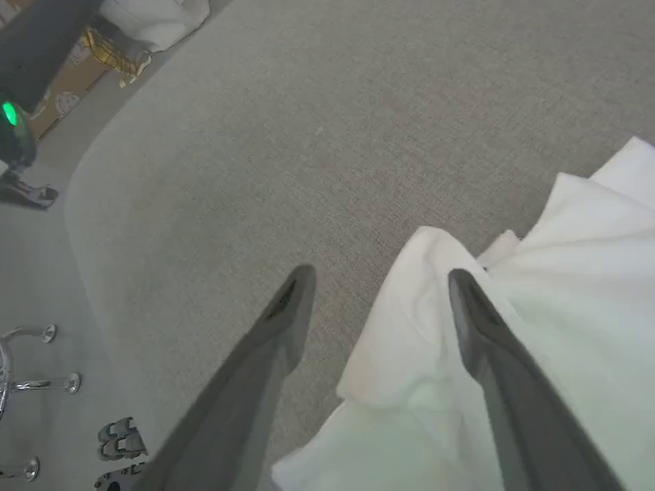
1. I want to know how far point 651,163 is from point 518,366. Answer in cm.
13.3 cm
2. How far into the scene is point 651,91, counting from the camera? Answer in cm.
14.8 cm
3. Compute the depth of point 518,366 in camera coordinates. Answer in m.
0.067 m
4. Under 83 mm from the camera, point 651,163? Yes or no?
no
